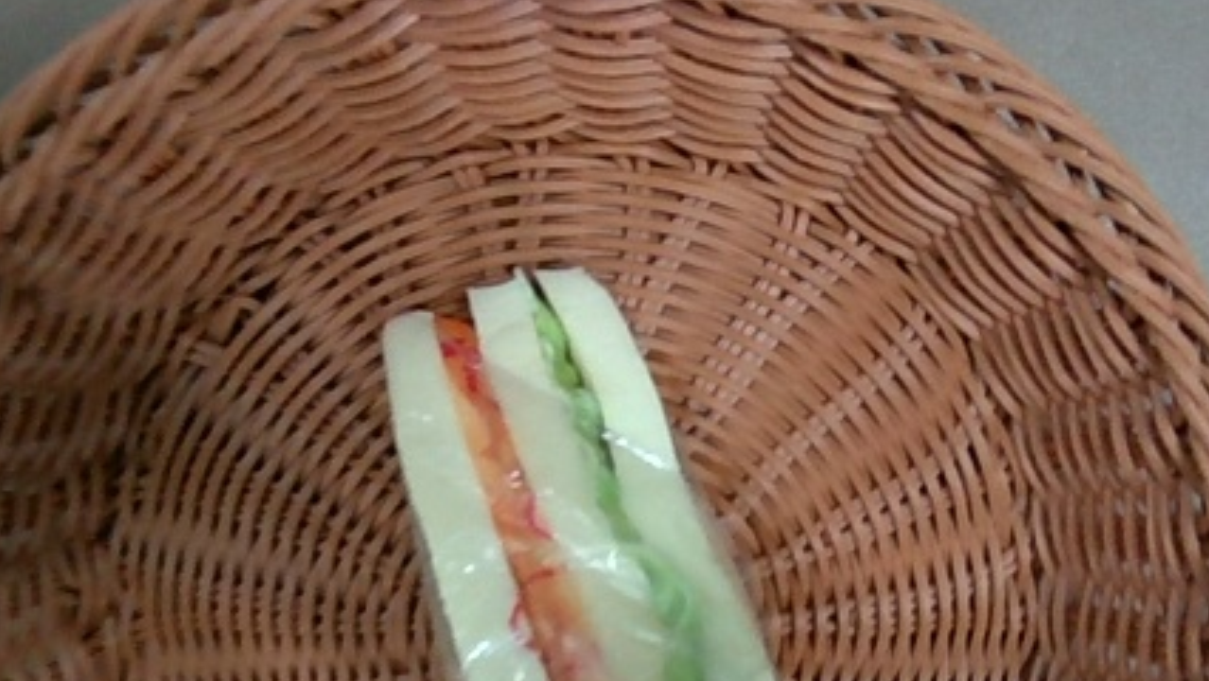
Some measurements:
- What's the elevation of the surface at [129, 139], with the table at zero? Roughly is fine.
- Its height is 2 in.
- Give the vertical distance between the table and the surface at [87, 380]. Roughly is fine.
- It's 1 in up.
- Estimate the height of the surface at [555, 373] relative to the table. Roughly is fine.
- Its height is 2 in.
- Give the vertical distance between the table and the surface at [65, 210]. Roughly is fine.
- It's 2 in up.
